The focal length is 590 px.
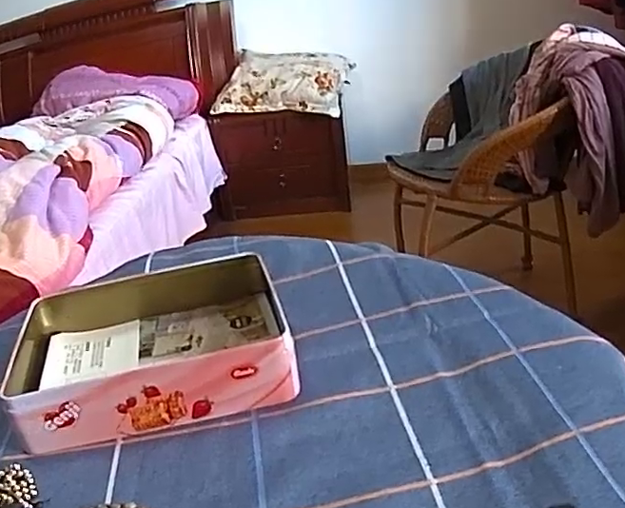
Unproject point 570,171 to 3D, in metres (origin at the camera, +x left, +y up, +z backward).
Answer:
(-0.576, 0.200, -1.215)

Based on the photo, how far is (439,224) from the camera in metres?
2.050

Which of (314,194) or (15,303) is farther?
(314,194)

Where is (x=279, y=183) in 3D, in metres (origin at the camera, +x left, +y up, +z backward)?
(0.133, 0.289, -2.357)

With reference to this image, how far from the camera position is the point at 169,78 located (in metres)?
2.176

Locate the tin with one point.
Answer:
[154,350]

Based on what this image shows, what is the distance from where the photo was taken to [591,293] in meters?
1.623

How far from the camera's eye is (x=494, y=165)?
1.211 metres

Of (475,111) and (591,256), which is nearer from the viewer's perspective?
(475,111)

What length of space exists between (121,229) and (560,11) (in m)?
2.174

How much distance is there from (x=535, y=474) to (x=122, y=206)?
1.268 m

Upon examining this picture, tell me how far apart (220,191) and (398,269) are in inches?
76.45

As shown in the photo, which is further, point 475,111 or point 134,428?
point 475,111

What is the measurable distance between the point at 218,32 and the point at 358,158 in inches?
33.76

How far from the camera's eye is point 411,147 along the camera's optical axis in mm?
2653

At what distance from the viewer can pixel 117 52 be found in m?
2.318

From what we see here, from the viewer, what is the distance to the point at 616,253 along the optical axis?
184.2 centimetres

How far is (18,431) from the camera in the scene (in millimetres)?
337
